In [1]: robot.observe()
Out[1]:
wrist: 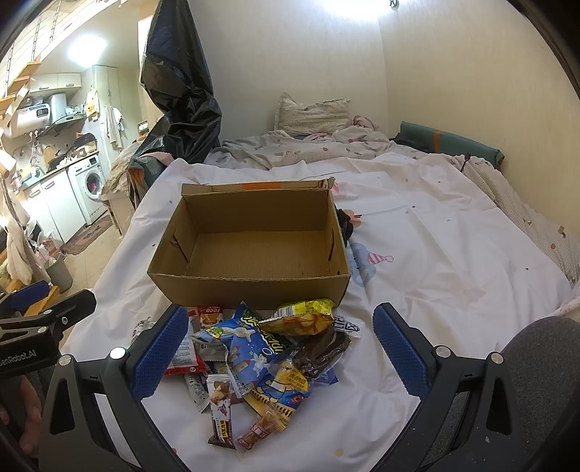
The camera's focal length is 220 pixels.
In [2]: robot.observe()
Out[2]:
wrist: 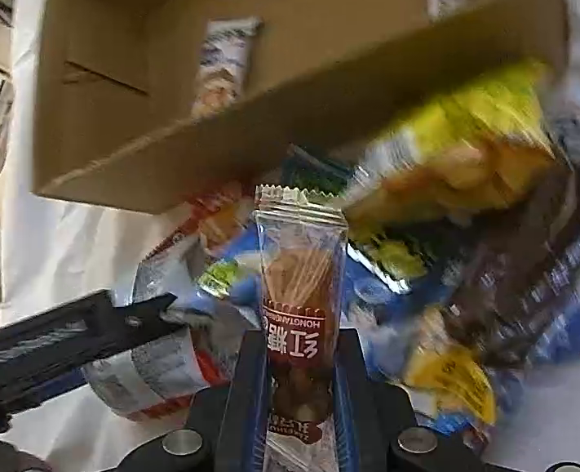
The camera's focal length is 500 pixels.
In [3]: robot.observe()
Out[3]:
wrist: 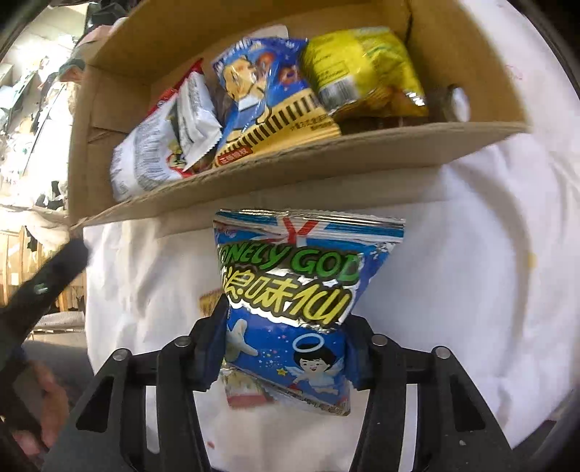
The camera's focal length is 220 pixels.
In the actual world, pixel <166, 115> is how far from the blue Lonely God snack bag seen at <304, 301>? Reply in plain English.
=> The actual distance between pixel <166, 115> and the blue Lonely God snack bag seen at <304, 301> is close to 17.2 cm.
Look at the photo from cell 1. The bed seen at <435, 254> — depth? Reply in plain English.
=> Relative to the camera, the bed seen at <435, 254> sits at a depth of 35.3 cm.
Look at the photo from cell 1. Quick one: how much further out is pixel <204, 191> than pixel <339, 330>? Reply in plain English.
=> Pixel <204, 191> is more remote from the camera than pixel <339, 330> by 23.9 cm.
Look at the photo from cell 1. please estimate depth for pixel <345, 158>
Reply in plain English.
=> The distance from the camera to pixel <345, 158> comes out to 88.7 cm.
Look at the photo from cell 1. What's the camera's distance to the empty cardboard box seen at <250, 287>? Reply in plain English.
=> Seen from the camera, the empty cardboard box seen at <250, 287> lies at a depth of 27.7 cm.
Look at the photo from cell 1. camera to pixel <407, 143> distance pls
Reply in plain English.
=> The distance between the lens and pixel <407, 143> is 117.1 cm.
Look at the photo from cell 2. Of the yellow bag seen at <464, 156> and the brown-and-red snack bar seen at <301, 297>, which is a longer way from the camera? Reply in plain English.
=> Given the yellow bag seen at <464, 156> and the brown-and-red snack bar seen at <301, 297>, the farther one from the lens is the yellow bag.
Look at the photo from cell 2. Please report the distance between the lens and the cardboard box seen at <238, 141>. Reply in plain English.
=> The scene depth at the cardboard box seen at <238, 141> is 23.0 cm.
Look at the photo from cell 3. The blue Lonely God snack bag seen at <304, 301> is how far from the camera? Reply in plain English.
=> The blue Lonely God snack bag seen at <304, 301> sits 8.2 cm from the camera.
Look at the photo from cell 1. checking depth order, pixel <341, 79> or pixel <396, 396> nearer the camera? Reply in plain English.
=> Of the two, pixel <341, 79> and pixel <396, 396>, the one nearest the camera is pixel <396, 396>.
